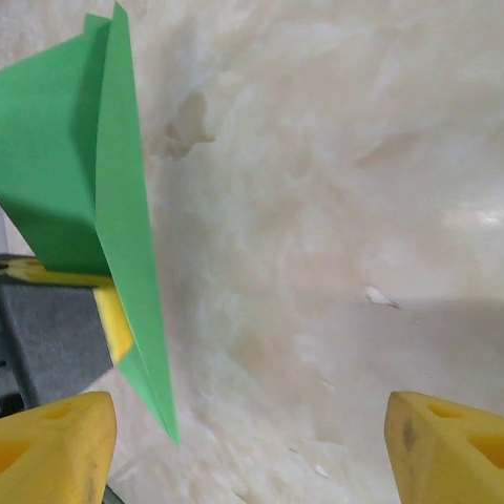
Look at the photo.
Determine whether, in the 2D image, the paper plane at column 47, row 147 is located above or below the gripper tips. Above
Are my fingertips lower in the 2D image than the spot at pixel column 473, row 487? No
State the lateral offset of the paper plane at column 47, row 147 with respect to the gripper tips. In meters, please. Left 0.081 meters
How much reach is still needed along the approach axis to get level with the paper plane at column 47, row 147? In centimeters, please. 9.9 centimeters
